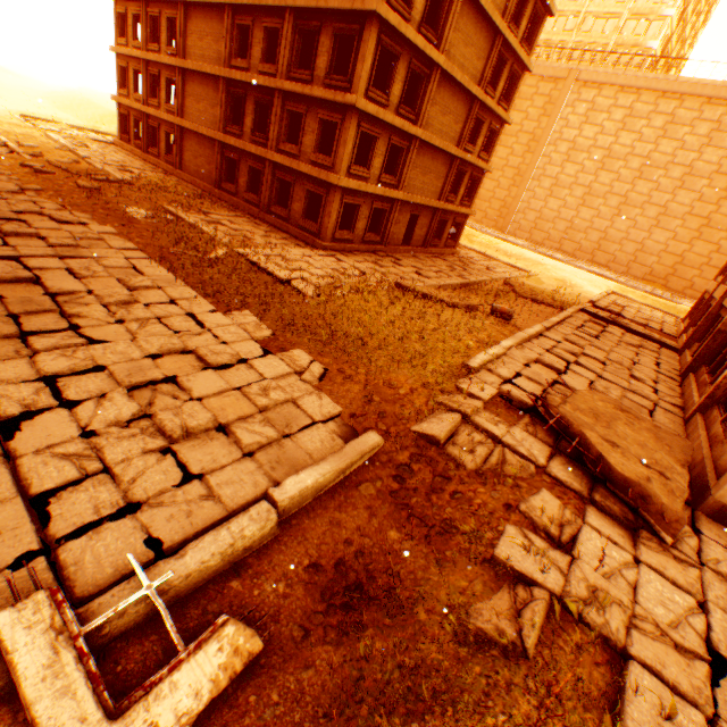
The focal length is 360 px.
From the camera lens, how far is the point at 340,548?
5316 millimetres

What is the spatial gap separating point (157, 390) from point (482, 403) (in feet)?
21.8

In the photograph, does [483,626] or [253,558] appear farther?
[253,558]

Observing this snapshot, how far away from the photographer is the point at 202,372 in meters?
7.52

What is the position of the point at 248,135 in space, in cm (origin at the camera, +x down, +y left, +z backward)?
(-1280, 648, -2042)

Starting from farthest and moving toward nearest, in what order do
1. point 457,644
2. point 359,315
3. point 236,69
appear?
1. point 236,69
2. point 359,315
3. point 457,644

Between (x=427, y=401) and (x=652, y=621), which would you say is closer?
(x=652, y=621)

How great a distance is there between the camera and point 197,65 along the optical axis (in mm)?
21297

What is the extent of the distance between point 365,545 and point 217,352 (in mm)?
5211

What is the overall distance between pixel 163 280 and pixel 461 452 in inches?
384

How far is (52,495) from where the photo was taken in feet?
15.2

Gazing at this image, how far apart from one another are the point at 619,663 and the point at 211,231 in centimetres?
1718

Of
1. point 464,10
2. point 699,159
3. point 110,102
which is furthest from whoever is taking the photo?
point 110,102

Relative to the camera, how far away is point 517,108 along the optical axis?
46000 mm

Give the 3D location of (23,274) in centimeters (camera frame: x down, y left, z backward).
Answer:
(-215, 822, -878)

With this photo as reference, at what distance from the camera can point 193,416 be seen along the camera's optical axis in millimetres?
6312

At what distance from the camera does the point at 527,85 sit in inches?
1764

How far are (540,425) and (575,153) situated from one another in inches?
1921

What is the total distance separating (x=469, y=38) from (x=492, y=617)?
2500cm

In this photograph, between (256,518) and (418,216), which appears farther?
(418,216)

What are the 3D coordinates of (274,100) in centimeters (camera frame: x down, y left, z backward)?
(-1328, 450, -1836)

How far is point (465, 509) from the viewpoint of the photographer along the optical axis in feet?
19.5

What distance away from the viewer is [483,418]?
770 centimetres
